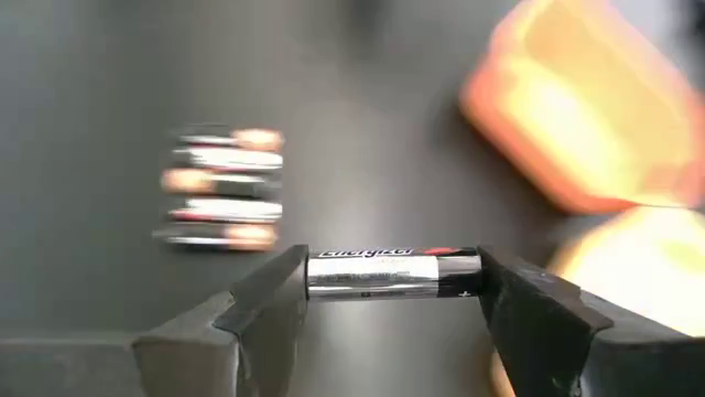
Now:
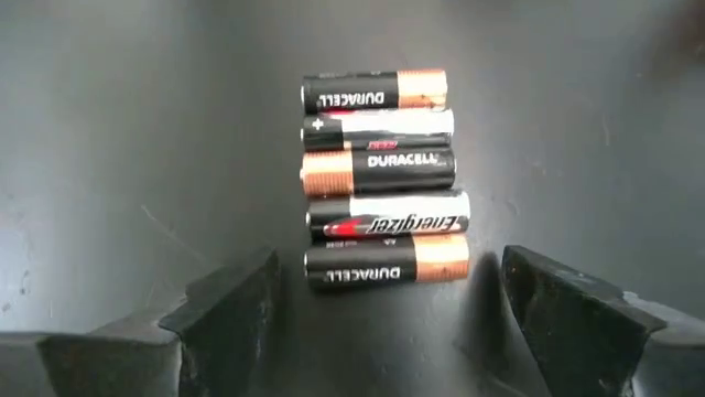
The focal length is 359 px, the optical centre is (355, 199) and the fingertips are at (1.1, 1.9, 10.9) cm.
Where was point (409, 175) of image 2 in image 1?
[241, 189]
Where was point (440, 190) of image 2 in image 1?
[259, 198]
